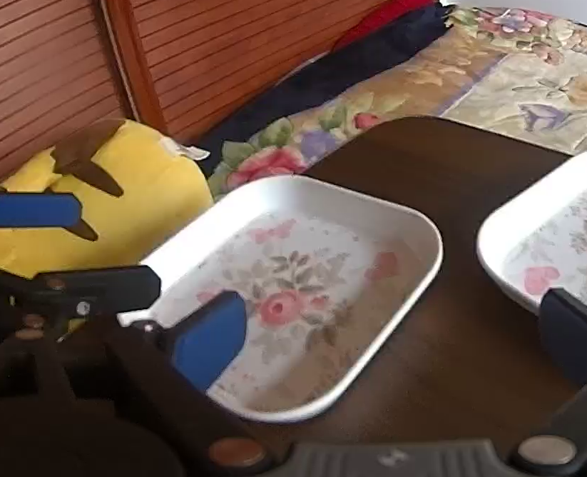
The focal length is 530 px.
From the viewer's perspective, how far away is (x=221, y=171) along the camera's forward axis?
0.759 meters

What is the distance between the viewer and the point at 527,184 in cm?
30.9

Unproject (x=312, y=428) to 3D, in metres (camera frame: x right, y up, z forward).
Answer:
(0.006, -0.081, 0.217)

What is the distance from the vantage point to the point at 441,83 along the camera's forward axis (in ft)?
2.969

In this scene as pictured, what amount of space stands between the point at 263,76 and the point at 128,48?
0.950ft

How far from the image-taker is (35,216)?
0.824 ft

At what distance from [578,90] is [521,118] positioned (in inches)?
6.92

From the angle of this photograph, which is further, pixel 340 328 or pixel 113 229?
pixel 113 229

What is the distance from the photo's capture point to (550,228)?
0.270m

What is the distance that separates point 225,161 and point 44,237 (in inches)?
11.87

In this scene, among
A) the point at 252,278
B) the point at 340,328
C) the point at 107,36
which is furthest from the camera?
the point at 107,36

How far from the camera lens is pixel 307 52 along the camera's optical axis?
995mm

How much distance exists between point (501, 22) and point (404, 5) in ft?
0.816

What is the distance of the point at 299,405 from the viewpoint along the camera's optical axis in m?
0.222

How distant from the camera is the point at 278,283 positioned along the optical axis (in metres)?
0.283

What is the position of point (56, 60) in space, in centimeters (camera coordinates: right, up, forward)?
(-36.2, 24.6, 69.8)

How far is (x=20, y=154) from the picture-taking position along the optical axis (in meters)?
0.712

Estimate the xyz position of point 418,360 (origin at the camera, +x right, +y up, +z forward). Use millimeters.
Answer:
(55, -56, 232)

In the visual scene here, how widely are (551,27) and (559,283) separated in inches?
43.44

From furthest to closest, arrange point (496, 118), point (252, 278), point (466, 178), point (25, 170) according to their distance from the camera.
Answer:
1. point (496, 118)
2. point (25, 170)
3. point (466, 178)
4. point (252, 278)

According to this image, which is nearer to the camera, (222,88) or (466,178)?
(466,178)

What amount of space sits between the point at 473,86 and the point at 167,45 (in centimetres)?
55.3
